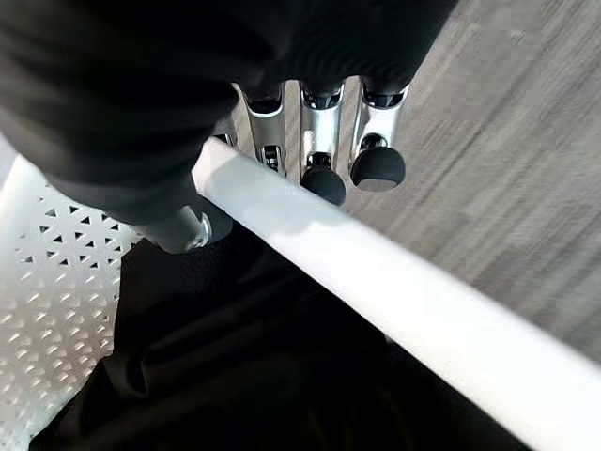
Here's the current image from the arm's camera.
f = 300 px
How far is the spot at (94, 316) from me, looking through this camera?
169mm

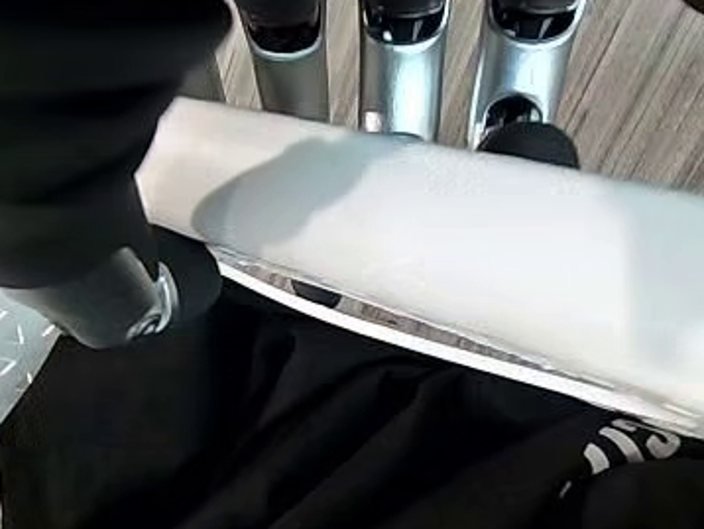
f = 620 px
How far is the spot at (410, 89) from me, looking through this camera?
126mm

